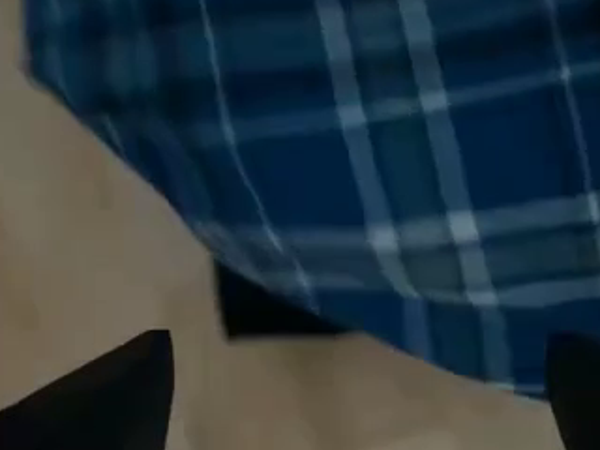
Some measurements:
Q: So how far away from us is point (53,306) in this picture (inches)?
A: 9.3
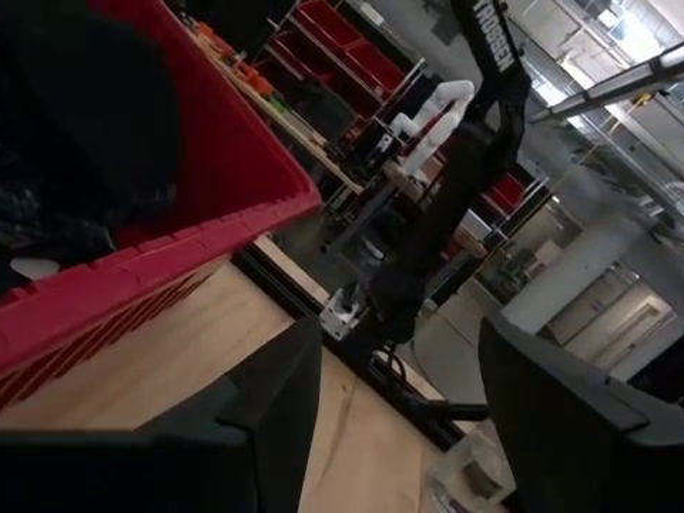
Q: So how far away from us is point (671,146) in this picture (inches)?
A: 167.6
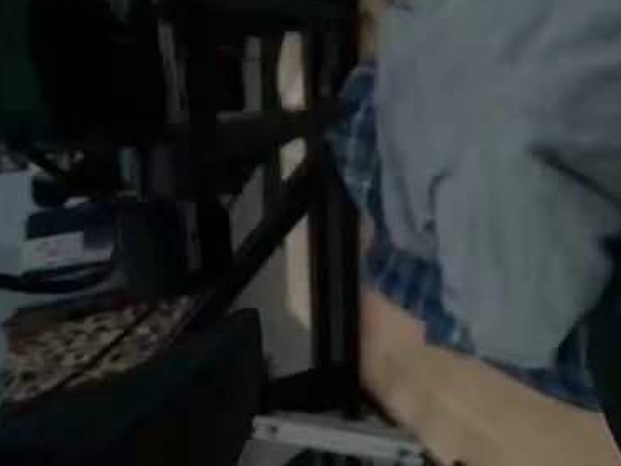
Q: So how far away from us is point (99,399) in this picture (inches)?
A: 2.8
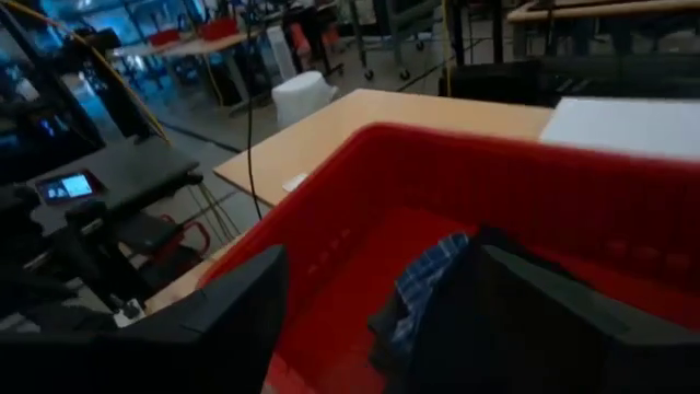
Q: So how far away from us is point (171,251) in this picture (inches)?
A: 81.9
